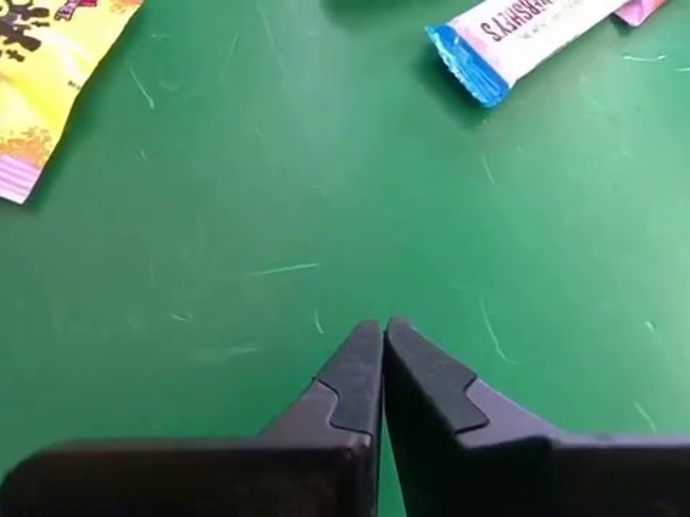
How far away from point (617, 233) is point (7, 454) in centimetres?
17.3

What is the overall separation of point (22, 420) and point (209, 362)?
43mm

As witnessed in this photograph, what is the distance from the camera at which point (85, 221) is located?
0.118 m

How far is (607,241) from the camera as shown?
14.2 cm

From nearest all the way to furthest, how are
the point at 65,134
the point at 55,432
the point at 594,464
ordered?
the point at 594,464, the point at 55,432, the point at 65,134

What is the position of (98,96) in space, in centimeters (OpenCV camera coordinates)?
(-6.9, -4.5, 12.8)

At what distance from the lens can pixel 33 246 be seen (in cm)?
11.4

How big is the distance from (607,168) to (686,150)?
0.033 meters

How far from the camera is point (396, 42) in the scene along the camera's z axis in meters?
0.151

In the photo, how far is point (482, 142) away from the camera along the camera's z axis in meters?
0.145

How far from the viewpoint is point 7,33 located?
0.119 m

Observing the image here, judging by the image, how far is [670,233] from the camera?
147 mm

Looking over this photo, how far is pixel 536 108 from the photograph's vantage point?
153 millimetres

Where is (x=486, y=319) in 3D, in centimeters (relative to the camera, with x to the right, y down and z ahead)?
(3.9, 1.7, 12.9)

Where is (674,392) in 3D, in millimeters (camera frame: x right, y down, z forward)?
(94, 38, 131)

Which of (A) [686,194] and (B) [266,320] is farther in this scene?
(A) [686,194]

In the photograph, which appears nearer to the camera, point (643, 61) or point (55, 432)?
point (55, 432)

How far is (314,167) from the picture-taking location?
13.3 cm

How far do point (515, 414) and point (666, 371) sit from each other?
10.0 cm

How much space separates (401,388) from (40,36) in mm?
130

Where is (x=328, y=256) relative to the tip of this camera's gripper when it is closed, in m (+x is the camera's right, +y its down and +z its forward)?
(-0.014, -0.019, 0.017)

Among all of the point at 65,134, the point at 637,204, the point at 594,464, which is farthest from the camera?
the point at 637,204

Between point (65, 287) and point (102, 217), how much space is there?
0.065 feet

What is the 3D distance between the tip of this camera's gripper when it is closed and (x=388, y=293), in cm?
1.9

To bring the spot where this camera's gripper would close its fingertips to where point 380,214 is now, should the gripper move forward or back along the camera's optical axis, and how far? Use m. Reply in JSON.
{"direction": "forward", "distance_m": 0.023}

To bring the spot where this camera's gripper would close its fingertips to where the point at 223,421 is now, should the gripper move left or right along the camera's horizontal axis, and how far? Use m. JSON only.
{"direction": "left", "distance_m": 0.039}

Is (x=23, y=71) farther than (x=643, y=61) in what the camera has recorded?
No
